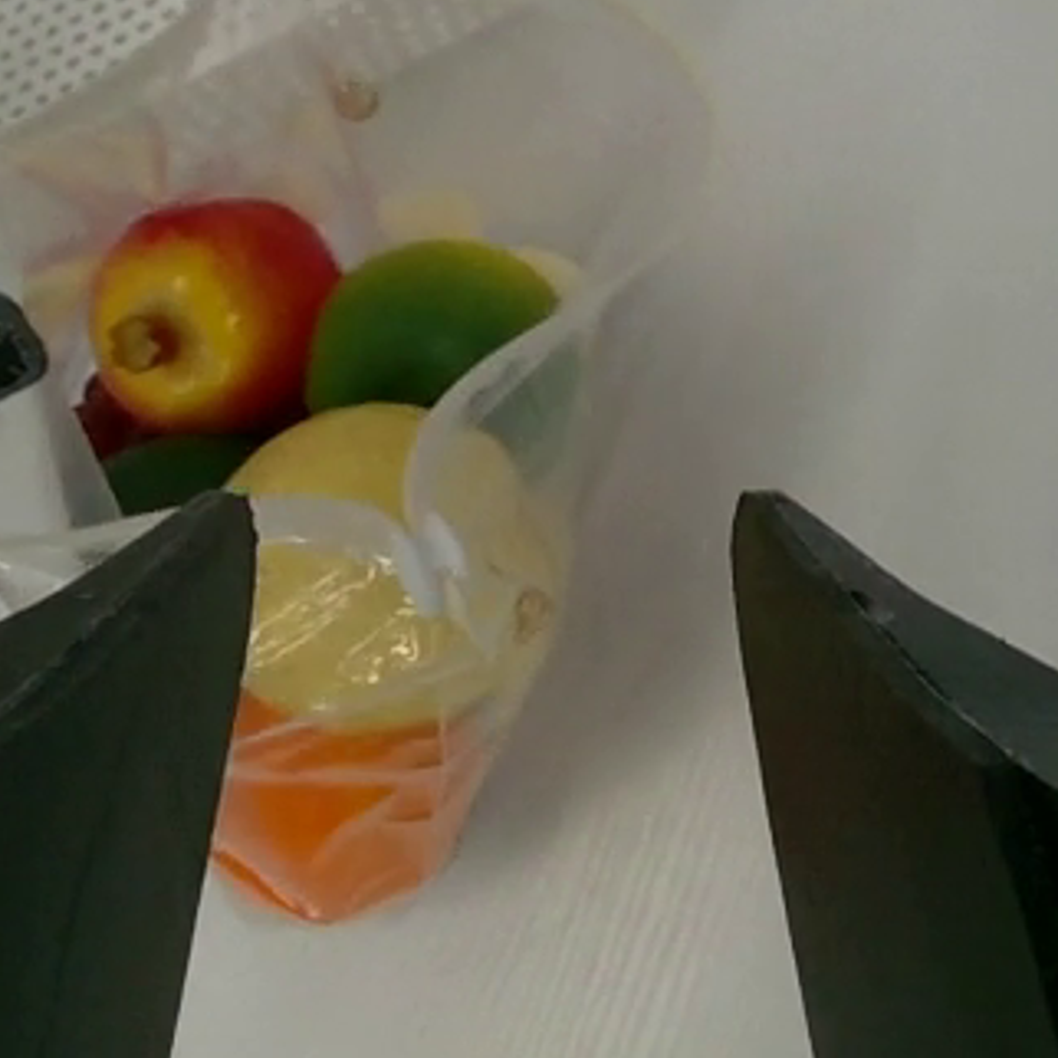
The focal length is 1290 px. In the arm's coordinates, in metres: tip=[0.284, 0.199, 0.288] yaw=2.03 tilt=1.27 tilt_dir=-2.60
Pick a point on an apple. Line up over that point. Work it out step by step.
Apple: pixel (208, 317)
Spot straight below the gripper: (735, 735)
Offset right in the image: about -0.115 m
Offset up in the image: about 0.094 m
Image right, in the arm's axes = (cos(yaw), sin(yaw)) = (cos(2.03), sin(2.03)) = (-0.443, 0.896)
Image up, in the arm's axes = (-sin(yaw), cos(yaw)) = (-0.896, -0.443)
Move = offset right * image right + offset up * image up = -0.115 * (-0.443, 0.896) + 0.094 * (-0.896, -0.443) = (-0.033, -0.145) m
Goal = tip + move = (0.284, 0.199) + (-0.033, -0.145) = (0.251, 0.054) m
Distance to move = sqrt((-0.033)^2 + (-0.145)^2) = 0.149 m
Lined up before the move (within 0.02 m)? 0.149 >= 0.02, so no
